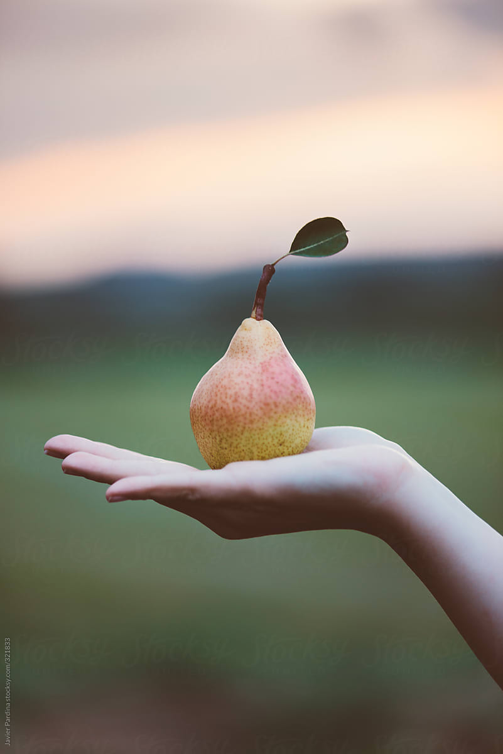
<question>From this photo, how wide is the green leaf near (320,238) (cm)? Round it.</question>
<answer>2 centimeters</answer>
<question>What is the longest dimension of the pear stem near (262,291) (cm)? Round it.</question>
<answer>3 centimeters</answer>
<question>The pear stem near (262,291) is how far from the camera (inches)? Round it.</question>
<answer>17 inches</answer>
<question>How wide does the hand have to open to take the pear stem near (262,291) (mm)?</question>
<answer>4 millimeters</answer>
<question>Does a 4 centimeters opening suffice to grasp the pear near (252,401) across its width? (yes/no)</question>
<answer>no</answer>
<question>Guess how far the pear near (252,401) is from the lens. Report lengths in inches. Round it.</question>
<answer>17 inches</answer>
